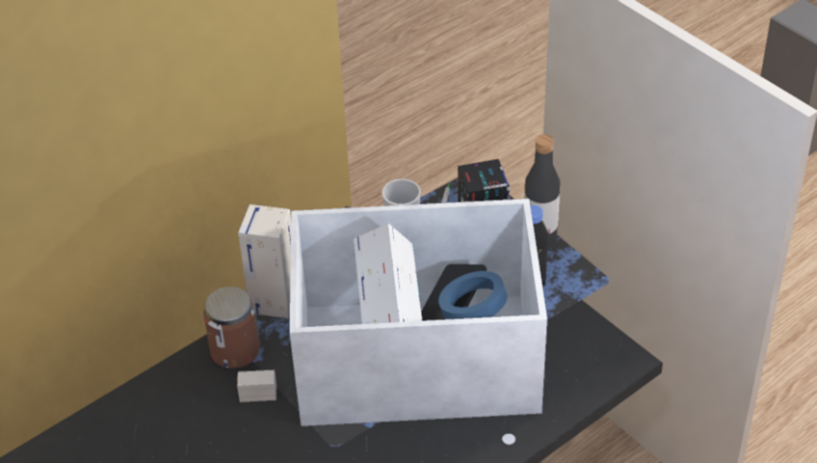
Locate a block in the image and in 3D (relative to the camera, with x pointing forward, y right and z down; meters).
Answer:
(256, 386), at (2.388, -0.240, 0.245)

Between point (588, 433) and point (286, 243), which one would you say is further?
point (588, 433)

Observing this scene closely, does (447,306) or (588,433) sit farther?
(588,433)

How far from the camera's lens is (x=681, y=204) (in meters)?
2.650

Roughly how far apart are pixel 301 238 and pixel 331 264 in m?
0.078

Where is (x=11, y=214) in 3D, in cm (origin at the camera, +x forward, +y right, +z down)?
(251.3, -66.3, -2.8)

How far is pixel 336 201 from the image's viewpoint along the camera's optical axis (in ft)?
10.079

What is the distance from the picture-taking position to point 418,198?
101.58 inches

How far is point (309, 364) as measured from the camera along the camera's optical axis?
2.273 m

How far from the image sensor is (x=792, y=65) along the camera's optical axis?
3604 millimetres

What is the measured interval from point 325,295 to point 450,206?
11.23 inches

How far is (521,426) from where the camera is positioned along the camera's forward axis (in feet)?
7.753

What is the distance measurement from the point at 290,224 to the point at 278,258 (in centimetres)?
6.5

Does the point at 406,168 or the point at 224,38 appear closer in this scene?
the point at 224,38

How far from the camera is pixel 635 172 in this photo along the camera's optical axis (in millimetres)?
2713

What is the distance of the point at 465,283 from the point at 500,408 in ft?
0.669

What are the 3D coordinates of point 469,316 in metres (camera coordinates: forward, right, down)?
(2.304, 0.094, 0.130)

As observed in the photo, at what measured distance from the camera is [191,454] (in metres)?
2.342
